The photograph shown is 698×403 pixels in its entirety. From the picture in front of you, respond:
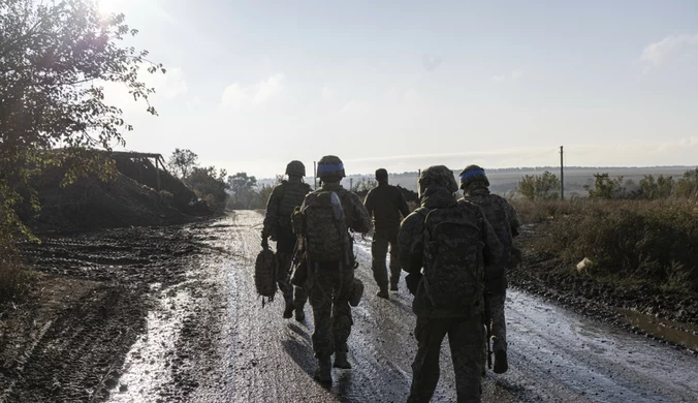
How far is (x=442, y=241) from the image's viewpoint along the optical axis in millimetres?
4188

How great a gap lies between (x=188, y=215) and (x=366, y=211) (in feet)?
101

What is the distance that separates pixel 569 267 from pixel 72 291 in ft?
31.8

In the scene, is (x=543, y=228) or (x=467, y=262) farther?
(x=543, y=228)

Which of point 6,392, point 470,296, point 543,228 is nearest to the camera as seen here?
point 470,296

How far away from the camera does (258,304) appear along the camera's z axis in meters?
9.34

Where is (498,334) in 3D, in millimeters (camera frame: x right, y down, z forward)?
(1458, 1297, 5520)

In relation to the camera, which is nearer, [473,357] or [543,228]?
[473,357]

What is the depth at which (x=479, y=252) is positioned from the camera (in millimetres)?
4227

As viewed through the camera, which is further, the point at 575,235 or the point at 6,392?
the point at 575,235

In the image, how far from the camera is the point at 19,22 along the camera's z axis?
24.9 ft

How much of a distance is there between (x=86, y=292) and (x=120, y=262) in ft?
15.3

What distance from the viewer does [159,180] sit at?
4131 centimetres

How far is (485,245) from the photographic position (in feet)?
14.3

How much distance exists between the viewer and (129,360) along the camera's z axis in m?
6.34

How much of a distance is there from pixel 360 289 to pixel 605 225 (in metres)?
7.98

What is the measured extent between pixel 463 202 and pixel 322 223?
1.97m

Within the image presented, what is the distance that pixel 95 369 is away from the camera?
600 cm

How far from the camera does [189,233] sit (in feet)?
77.9

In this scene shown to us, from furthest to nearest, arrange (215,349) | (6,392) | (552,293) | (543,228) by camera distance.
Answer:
(543,228), (552,293), (215,349), (6,392)

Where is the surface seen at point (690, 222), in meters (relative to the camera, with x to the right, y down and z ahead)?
(7.05, 0.44, 11.66)

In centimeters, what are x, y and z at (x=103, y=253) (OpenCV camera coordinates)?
(-697, 148, 1605)

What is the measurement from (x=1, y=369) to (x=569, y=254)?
10.7 m
